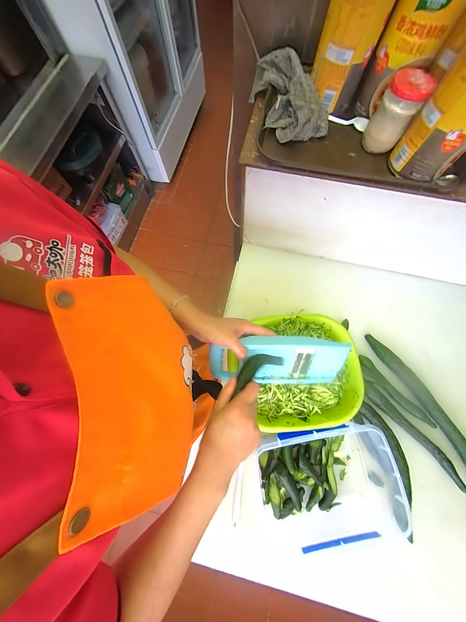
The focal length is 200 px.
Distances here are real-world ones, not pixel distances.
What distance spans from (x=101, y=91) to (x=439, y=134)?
1.510 metres

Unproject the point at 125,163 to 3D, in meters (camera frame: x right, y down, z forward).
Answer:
(-0.715, -0.982, 1.358)

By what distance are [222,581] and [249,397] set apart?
1.508 m

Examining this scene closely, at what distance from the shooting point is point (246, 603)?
1.031 meters

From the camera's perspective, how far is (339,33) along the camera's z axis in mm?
355

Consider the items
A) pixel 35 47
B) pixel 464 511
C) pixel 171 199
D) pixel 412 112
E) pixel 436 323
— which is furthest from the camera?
pixel 171 199

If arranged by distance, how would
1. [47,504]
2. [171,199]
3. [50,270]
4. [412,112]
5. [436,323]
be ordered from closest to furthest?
[47,504] < [50,270] < [412,112] < [436,323] < [171,199]

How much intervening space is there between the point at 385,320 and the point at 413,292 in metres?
0.140

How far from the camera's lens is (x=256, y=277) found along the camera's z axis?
694mm

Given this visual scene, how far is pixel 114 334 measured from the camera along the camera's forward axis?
21.1 centimetres

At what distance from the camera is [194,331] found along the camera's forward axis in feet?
1.204

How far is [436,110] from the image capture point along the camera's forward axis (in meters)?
0.301

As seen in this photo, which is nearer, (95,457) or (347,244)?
(95,457)

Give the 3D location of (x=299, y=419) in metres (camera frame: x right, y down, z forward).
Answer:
(0.158, 0.257, 0.481)

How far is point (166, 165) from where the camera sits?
166.7 cm

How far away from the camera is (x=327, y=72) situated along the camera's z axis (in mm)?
379

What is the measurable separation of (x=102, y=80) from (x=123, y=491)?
1.672 meters

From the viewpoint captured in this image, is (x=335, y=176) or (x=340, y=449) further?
(x=340, y=449)

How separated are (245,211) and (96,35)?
1.137 meters

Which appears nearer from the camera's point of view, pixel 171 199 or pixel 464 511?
pixel 464 511

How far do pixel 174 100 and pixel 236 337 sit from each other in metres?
1.921

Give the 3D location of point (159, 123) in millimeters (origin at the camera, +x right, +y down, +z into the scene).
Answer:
(-502, -1275, 1386)

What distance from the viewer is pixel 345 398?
1.598ft
